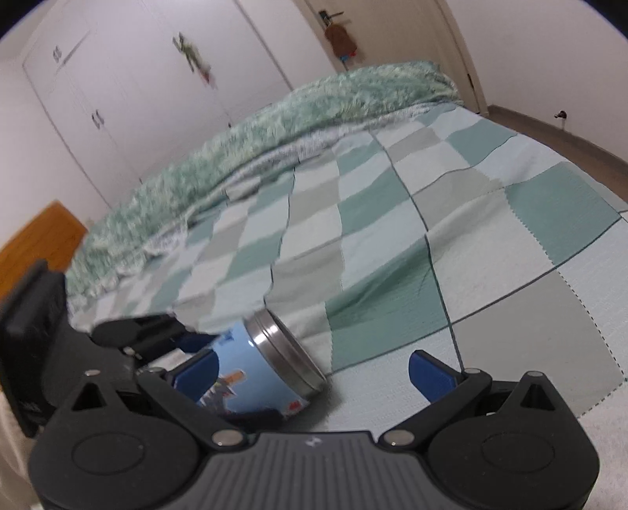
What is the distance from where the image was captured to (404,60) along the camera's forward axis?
1344mm

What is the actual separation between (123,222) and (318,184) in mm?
842

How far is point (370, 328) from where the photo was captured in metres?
0.230

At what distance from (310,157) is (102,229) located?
3.069ft

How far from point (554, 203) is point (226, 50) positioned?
1895mm

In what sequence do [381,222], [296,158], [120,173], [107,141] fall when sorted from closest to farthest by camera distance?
[381,222] < [296,158] < [107,141] < [120,173]

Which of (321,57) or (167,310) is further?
(321,57)

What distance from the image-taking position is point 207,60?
132.6 cm

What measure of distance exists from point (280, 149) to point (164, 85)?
4.982 ft

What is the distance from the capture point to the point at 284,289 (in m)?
0.337

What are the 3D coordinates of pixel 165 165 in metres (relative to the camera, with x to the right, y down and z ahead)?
(-1.052, -0.840, 1.772)

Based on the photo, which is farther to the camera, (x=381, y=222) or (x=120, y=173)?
(x=120, y=173)

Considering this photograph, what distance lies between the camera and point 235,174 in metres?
0.685

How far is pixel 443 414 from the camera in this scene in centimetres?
6.4

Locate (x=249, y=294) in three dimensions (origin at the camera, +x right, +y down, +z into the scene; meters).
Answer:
(-0.082, 0.014, 0.368)

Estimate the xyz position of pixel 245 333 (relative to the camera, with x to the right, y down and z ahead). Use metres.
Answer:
(-0.046, 0.034, 0.192)

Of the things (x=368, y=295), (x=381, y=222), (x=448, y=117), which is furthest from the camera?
(x=448, y=117)

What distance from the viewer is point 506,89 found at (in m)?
1.204

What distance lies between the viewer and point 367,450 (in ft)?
0.172

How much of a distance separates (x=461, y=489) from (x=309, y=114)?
751 mm

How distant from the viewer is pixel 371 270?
270 mm

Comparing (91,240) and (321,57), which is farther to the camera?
(321,57)

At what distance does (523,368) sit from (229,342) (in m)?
0.193
